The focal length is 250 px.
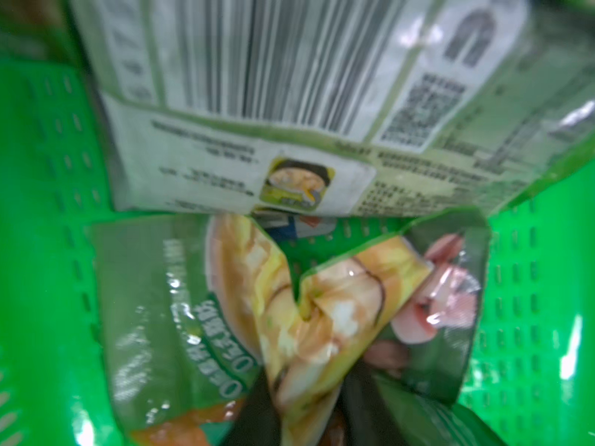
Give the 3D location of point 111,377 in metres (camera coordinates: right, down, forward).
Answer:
(-0.062, 0.049, 0.089)

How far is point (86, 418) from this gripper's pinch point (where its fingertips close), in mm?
89

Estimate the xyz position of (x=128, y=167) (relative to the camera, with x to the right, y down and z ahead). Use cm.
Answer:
(-4.3, -1.3, 6.7)

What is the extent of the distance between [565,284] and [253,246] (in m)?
0.107

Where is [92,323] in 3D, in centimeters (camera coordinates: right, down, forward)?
(-7.3, 3.4, 9.6)

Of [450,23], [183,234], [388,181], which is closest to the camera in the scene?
[450,23]

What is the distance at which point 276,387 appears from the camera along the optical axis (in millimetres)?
63

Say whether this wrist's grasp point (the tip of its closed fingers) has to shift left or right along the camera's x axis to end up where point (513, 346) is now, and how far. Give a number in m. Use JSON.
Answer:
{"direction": "right", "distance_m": 0.072}

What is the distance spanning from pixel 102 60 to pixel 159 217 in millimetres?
43

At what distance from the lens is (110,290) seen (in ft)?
0.282

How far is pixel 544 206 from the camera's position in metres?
0.079

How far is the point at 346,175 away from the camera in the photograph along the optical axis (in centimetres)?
6.0

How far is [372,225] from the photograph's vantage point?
0.269 feet

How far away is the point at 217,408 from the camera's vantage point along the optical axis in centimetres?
9.0

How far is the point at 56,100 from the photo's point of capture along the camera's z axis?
0.084 m

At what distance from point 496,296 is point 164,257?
114mm

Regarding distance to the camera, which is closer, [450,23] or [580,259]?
[450,23]

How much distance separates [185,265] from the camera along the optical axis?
83 mm

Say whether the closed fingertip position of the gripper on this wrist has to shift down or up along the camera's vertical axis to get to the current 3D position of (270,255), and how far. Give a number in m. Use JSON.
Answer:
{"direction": "up", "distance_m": 0.039}

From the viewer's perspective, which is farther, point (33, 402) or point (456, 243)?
point (33, 402)

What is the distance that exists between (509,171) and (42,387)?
0.164 m

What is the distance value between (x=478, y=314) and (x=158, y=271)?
101mm

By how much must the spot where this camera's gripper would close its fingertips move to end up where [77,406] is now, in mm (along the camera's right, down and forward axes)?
(-89, 16, 5)

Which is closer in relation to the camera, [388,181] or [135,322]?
[388,181]

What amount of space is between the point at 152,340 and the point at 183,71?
3.12 inches

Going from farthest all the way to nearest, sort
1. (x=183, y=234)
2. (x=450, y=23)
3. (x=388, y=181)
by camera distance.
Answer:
(x=183, y=234) > (x=388, y=181) > (x=450, y=23)

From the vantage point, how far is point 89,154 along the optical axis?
8.6cm
